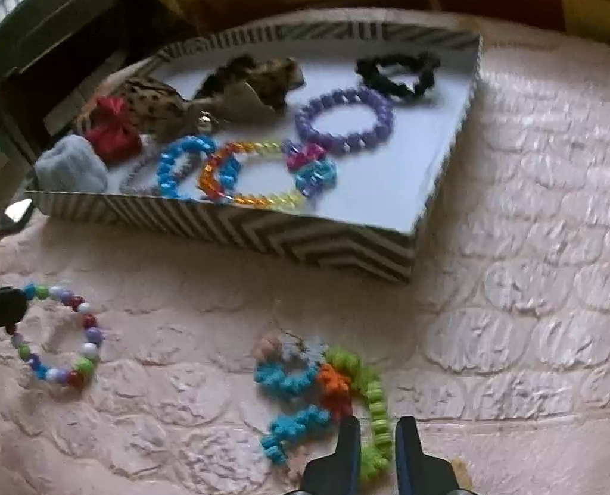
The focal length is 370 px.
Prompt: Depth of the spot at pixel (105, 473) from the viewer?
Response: 13.0 centimetres

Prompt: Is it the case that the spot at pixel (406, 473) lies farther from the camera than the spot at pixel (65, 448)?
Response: no

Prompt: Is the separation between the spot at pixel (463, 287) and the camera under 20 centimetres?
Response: yes

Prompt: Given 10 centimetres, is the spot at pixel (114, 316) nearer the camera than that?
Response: no

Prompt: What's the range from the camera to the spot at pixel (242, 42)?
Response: 32.8 centimetres

